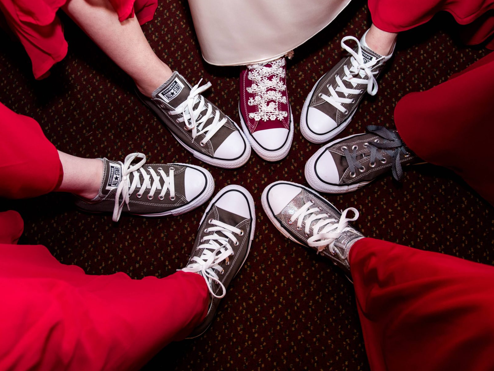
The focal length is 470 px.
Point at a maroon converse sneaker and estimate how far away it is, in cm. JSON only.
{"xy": [266, 109], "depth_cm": 82.3}
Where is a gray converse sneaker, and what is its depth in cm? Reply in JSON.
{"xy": [223, 245], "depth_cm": 80.8}
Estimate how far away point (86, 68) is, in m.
0.899
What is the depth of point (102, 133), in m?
0.884
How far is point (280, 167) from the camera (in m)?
0.863
